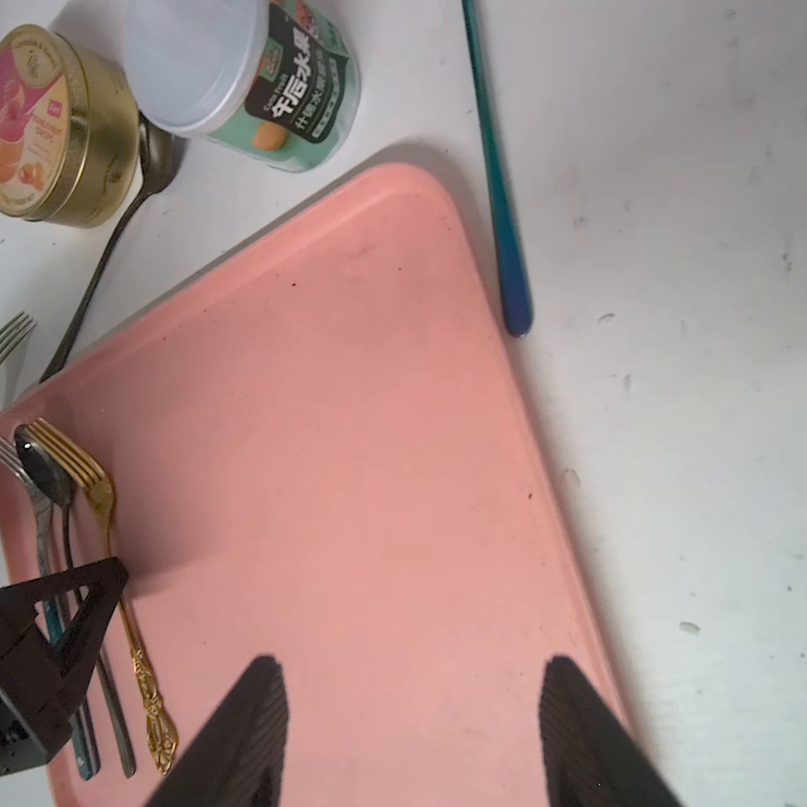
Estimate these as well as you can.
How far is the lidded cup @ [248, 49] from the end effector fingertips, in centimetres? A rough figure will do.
About 19 centimetres.
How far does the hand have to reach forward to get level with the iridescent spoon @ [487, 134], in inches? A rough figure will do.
About 7 inches.
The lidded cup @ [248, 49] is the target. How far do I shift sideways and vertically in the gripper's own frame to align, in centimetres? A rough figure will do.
Left by 6 centimetres, then up by 9 centimetres.
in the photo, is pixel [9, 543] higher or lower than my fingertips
Higher.
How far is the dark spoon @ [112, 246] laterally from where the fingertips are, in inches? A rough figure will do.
Left by 7 inches.
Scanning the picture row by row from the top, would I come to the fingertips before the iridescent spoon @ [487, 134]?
No.
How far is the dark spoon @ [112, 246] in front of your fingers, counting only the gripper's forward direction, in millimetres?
About 265 millimetres.
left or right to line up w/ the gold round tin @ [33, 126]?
Left.
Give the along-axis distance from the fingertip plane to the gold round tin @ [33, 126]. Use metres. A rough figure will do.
About 0.27 metres.
